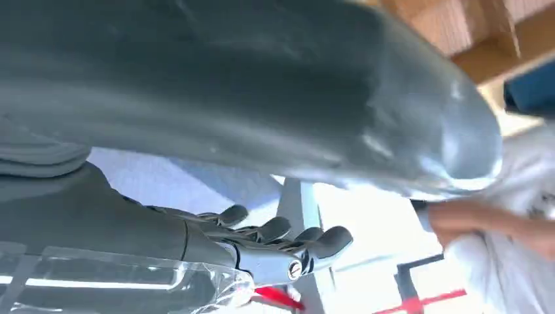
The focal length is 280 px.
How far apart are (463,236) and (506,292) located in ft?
0.465

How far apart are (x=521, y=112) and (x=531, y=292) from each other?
0.421 metres

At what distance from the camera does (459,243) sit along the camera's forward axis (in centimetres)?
72.0

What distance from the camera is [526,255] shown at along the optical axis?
63.3 cm

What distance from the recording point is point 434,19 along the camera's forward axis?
0.321 meters

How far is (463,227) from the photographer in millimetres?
718

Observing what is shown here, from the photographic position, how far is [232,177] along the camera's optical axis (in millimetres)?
1767

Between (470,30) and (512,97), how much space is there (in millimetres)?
226

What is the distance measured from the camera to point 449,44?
333 mm

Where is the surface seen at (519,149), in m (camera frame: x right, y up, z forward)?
(0.613, 0.025, 0.710)

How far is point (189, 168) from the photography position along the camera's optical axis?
1.668 metres

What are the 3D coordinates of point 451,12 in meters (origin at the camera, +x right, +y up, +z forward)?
(0.196, 0.166, 0.316)

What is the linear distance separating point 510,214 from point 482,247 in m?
0.120

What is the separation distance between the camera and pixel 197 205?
1.964 meters

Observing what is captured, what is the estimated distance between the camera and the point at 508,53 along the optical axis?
30.0 cm

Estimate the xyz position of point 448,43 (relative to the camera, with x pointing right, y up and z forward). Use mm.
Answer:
(202, 137, 333)
